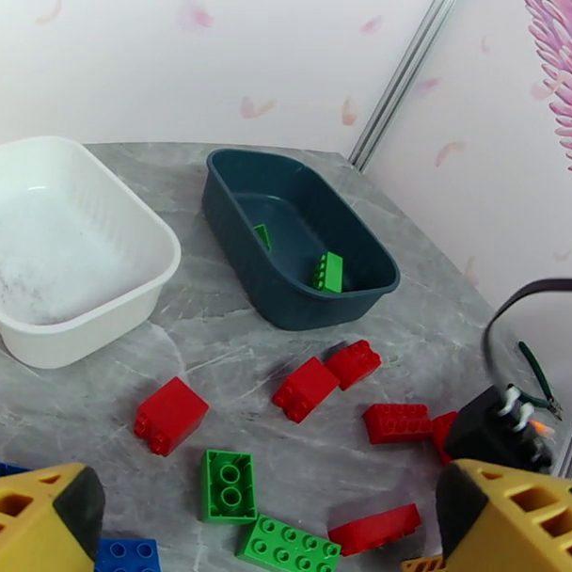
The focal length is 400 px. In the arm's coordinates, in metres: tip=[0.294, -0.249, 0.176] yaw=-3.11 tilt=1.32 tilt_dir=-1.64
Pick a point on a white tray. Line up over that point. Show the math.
White tray: at (70, 259)
Going straight down, the gripper lands at: (172, 559)
Error right in the image ≈ -0.135 m
Error up in the image ≈ 0.230 m
Image right, in the arm's axes = (cos(yaw), sin(yaw)) = (cos(-3.11), sin(-3.11)) = (-1.000, -0.032)
Image up, in the arm's axes = (-sin(yaw), cos(yaw)) = (0.032, -1.000)
Move = error right * image right + error up * image up = -0.135 * (-1.000, -0.032) + 0.230 * (0.032, -1.000) = (0.142, -0.226) m
Goal = tip + move = (0.294, -0.249) + (0.142, -0.226) = (0.436, -0.475) m
Distance to move = sqrt(0.142^2 + (-0.226)^2) = 0.267 m
Lined up before moving (within 0.02 m)? 0.267 >= 0.02, so no
